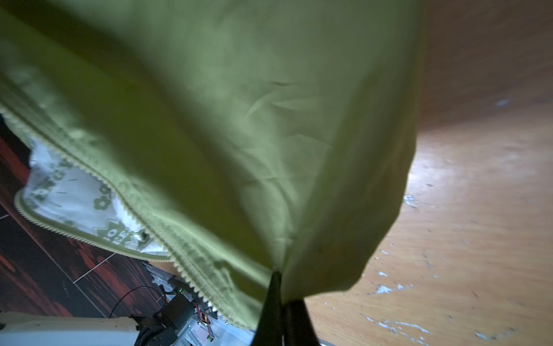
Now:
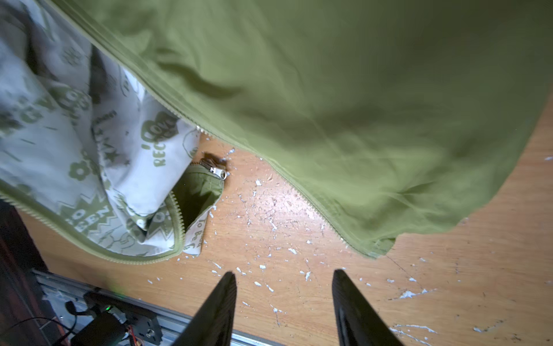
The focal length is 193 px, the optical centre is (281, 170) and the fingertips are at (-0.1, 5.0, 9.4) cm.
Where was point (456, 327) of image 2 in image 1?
[453, 330]
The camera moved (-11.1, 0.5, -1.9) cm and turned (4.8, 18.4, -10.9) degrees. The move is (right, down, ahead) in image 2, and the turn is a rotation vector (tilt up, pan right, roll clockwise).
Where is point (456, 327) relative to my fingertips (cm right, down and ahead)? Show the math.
Same point in image 1: (453, 330)
Lens distortion: small
Corrected for the turn = (453, 330) rotated by (-4.8, -18.4, 10.9) degrees = (344, 348)
Disparity in x = 344 - 456 = -112 px
Pixels from centre = 344 - 281 = 63 px
Depth = (focal length * move right - pixels from centre * move ahead) / disparity = (193 * (-11.1) - 63 * (-1.9)) / (-112) = (-2142.3 - (-119.7)) / (-112) = -2022.6 / (-112) = 18.1 cm
Right of the camera ~ 16.4 cm
Down from the camera ~ 13.8 cm
From the fingertips = (right, down, depth) - fingertips = (16.4, 13.8, 18.1) - (-0.1, 5.0, 9.4) = (16.5, 8.8, 8.7) cm
Between the fingers? no
